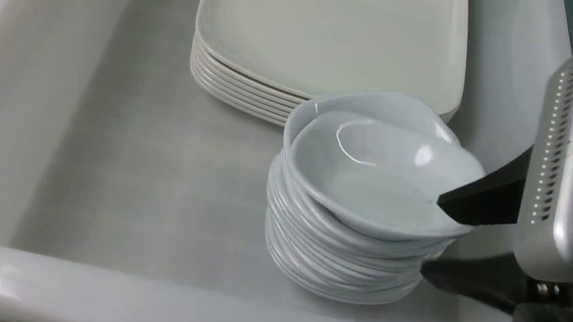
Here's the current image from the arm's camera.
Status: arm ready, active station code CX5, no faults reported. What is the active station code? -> CX5
Depth estimate for the translucent white plastic tub at x=95, y=315, please. Use a full sentence. -> The depth at the translucent white plastic tub at x=95, y=315 is 11.3 in.
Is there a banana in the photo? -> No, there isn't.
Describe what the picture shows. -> A stack of white bowls and a stack of pale, square-cornered plates sit in a whitish bin, with part of a black and silver gripper at the right.
Check which of point x=60, y=186 and point x=460, y=122 is farther from the camera. Use a full sentence. -> Of point x=60, y=186 and point x=460, y=122, the camera is farther from point x=460, y=122.
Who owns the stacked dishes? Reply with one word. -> Unknown
